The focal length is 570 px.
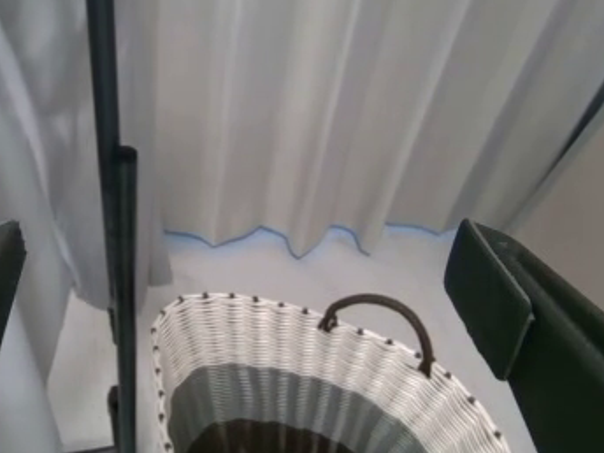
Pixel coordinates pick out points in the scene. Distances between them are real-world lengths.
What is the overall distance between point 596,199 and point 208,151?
809 mm

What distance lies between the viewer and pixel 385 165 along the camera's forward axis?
1403mm

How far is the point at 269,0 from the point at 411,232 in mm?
852

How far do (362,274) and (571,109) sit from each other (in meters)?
0.618

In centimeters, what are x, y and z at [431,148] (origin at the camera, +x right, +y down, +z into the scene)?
(29.7, -18.4, 144.0)

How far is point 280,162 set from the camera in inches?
53.75

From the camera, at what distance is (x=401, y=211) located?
1.600 metres

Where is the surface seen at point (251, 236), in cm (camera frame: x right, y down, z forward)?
(-13.7, 2.6, 153.2)

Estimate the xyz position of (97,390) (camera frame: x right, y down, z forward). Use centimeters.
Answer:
(-40.7, 32.9, 107.6)

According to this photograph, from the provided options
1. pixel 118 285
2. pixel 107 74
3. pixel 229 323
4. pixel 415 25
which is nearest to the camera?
pixel 107 74

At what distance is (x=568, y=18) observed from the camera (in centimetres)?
129.4

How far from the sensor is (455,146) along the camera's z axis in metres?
1.462

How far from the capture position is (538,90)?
1418 millimetres

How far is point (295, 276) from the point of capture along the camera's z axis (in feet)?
4.841

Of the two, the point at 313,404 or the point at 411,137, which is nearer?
the point at 313,404

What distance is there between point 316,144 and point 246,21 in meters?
0.332

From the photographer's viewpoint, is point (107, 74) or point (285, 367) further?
point (285, 367)

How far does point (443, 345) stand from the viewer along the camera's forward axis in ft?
4.690

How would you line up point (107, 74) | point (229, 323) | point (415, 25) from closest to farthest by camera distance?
point (107, 74), point (229, 323), point (415, 25)

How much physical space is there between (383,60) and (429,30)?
0.097 meters

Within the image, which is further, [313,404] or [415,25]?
[415,25]

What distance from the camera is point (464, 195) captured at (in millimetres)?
1625

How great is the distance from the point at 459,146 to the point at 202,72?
0.672 m
